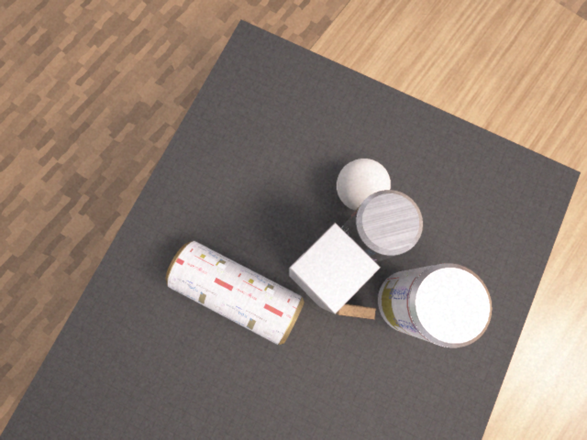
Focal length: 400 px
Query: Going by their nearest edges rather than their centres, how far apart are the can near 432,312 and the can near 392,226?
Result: 22mm
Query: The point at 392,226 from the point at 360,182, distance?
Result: 98mm
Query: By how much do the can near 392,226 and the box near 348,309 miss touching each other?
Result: 43mm
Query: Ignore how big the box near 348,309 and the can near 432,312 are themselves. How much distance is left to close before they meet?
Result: 14mm
